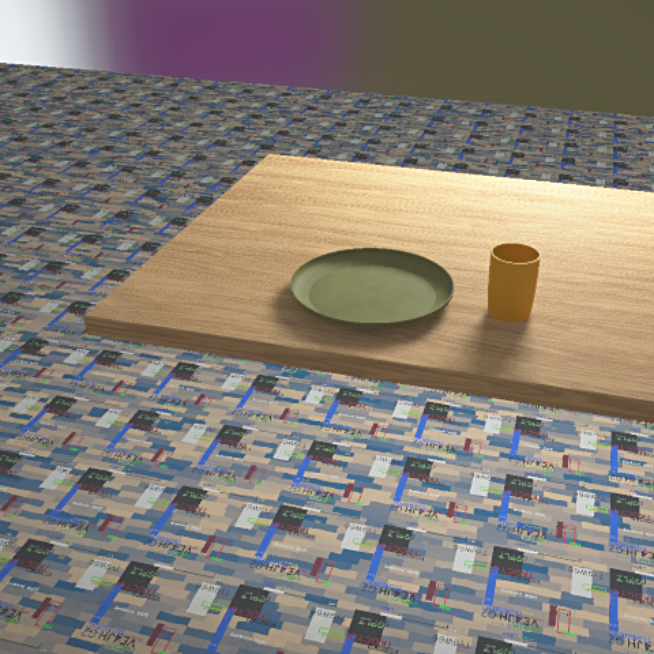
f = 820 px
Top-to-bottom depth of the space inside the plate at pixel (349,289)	2cm
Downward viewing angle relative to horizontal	30 deg
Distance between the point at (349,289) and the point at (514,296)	23cm
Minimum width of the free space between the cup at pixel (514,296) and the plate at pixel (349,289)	5cm
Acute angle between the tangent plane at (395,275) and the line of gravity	90 deg
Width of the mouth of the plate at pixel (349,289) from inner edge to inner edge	22cm
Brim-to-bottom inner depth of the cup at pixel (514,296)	8cm
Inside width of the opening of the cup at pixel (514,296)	6cm
